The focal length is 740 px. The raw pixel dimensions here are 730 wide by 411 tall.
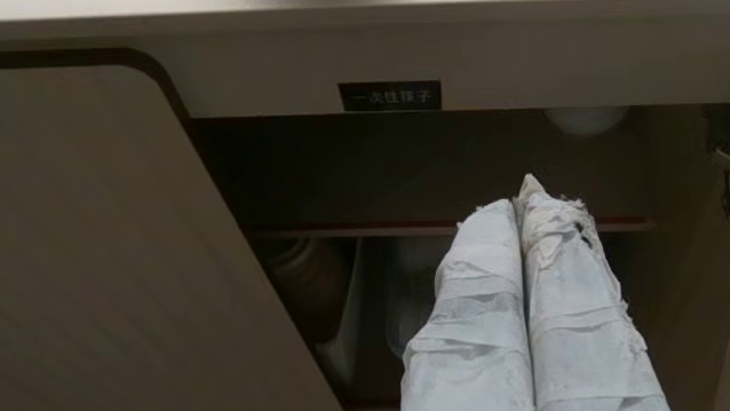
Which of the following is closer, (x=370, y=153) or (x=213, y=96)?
(x=213, y=96)

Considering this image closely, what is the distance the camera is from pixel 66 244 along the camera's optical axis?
66.5 centimetres

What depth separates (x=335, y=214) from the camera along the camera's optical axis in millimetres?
844

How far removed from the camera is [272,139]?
91.1cm

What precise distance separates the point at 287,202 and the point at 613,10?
51.8 centimetres

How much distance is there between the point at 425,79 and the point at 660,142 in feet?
1.152

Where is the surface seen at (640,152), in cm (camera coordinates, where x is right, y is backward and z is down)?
(31.6, -81.8, -6.1)

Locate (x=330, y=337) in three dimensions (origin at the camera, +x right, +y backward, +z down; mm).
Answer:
(-46, -1024, 184)

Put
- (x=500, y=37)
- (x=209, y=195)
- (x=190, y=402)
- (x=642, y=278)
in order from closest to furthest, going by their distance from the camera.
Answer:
(x=500, y=37) → (x=209, y=195) → (x=642, y=278) → (x=190, y=402)

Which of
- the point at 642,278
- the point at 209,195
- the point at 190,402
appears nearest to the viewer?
the point at 209,195

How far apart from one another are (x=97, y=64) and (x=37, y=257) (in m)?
0.285

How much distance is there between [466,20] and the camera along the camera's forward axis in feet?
1.381

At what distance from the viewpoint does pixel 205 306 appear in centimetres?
75.4

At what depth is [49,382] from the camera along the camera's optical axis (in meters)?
0.979

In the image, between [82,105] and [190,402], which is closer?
[82,105]

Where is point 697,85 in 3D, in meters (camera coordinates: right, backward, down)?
(0.216, -0.461, -0.079)

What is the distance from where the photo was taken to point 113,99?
0.497 meters

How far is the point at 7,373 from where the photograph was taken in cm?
96.0

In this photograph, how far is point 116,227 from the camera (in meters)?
0.632

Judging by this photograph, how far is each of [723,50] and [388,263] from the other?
682 millimetres

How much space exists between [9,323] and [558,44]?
66.2cm

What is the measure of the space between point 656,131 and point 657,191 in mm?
63
